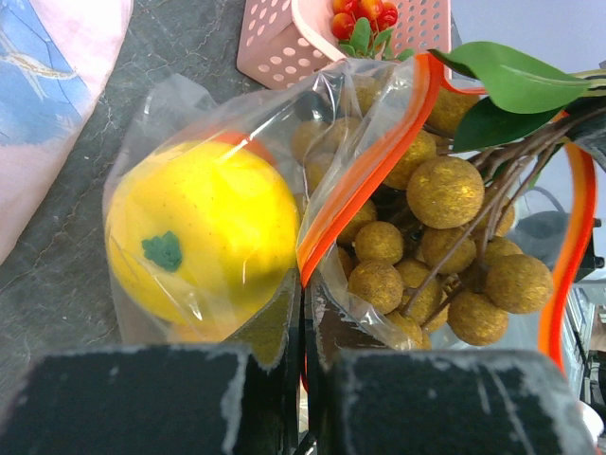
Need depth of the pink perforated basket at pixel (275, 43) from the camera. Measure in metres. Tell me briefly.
The z-distance from the camera to the pink perforated basket at pixel (275, 43) is 0.256 metres.
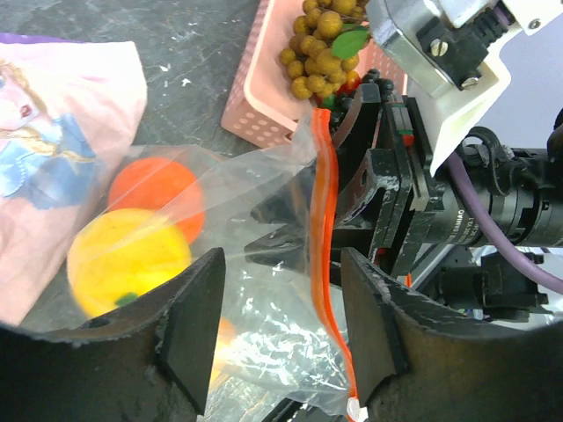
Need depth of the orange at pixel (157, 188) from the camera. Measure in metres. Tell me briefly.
The z-distance from the camera to the orange at pixel (157, 188) is 0.273 metres.
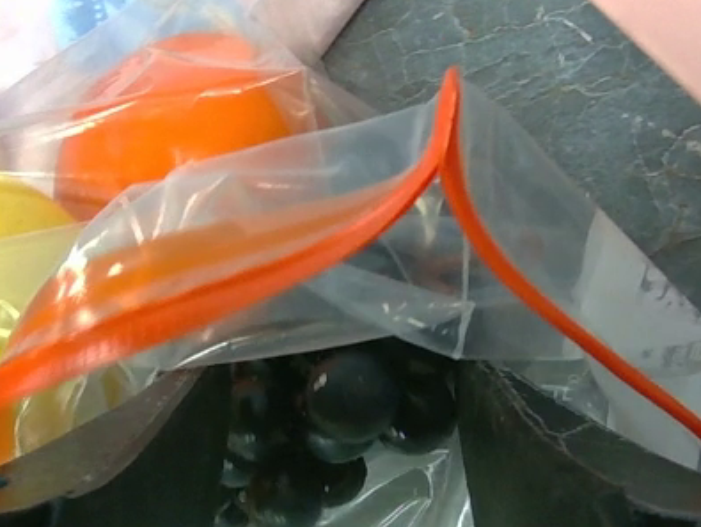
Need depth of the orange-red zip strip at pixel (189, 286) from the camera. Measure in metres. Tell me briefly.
The z-distance from the camera to the orange-red zip strip at pixel (189, 286) is 0.113 metres.
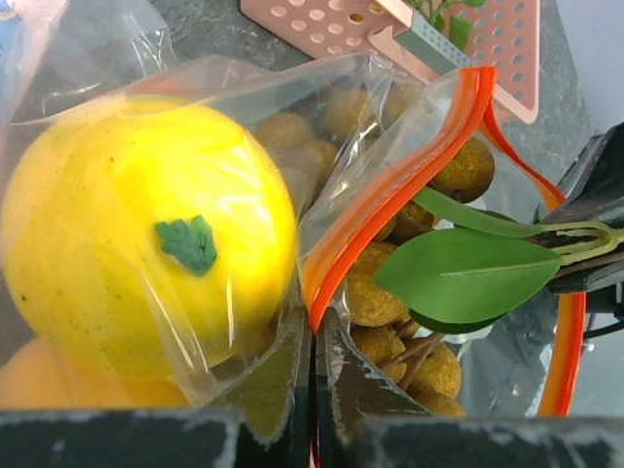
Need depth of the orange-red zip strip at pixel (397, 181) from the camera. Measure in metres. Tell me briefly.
The z-distance from the camera to the orange-red zip strip at pixel (397, 181) is 0.134 metres.
